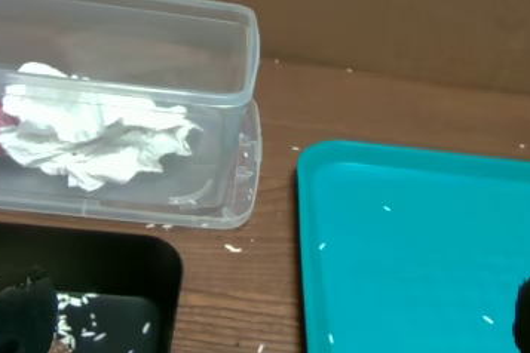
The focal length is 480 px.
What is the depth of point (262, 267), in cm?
31.7
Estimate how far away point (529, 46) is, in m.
0.618
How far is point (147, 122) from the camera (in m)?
0.303
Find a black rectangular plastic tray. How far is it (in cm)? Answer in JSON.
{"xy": [123, 266], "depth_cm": 26.8}
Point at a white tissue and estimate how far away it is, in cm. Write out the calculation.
Location: (97, 138)
Edge pixels: (4, 131), (190, 153)
Span in the image = sqrt((190 - 4)**2 + (153 - 131)**2) = 187 px
Real span ~ 12.6 cm
Distance = focal length * real span / span in the image = 480 * 12.6 / 187 = 32.3 cm
